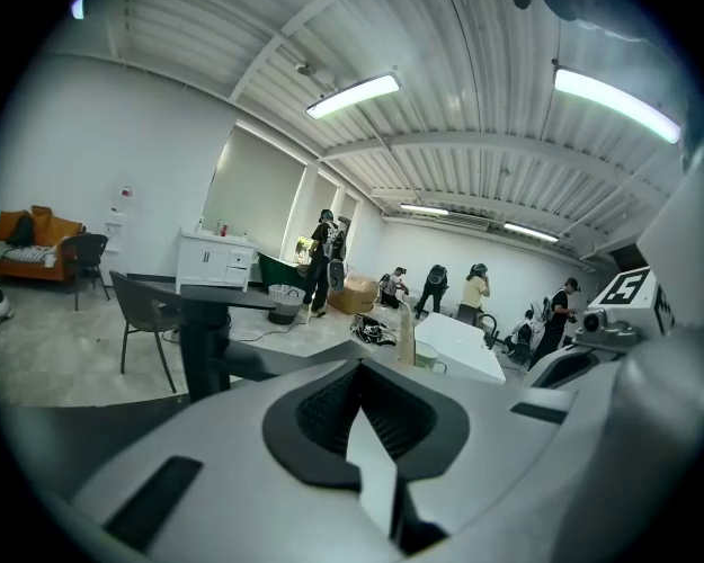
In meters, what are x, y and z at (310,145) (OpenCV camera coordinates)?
(-0.766, -2.460, 2.550)

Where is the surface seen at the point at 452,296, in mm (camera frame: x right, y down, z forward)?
(2696, 421, 4183)

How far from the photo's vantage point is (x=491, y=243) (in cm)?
355.8

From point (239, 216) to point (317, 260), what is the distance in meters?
1.522

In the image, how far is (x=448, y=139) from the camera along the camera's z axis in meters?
1.532

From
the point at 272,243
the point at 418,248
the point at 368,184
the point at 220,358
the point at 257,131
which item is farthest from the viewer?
the point at 418,248

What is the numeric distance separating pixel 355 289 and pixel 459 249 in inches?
124.24

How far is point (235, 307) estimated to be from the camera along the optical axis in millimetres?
1873

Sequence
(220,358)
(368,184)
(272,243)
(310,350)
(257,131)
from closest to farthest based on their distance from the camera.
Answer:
(220,358) → (310,350) → (257,131) → (272,243) → (368,184)

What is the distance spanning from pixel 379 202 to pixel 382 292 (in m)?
2.598

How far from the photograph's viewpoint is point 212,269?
6.055ft

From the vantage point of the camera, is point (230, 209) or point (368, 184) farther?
point (368, 184)

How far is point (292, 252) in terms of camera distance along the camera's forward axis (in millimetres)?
3303

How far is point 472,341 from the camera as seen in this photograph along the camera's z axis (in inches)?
54.49

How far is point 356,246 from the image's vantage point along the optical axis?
15.659 feet

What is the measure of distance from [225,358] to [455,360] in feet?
4.017

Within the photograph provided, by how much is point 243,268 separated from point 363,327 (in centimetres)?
187.0

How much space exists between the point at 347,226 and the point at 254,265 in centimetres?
275.4

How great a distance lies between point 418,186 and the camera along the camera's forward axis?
3308 millimetres

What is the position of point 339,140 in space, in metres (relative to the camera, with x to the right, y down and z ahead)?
(-0.224, -2.454, 2.436)

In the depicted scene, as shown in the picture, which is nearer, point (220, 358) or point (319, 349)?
point (220, 358)

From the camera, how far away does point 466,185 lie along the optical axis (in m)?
2.529

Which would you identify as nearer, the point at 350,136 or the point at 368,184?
the point at 350,136
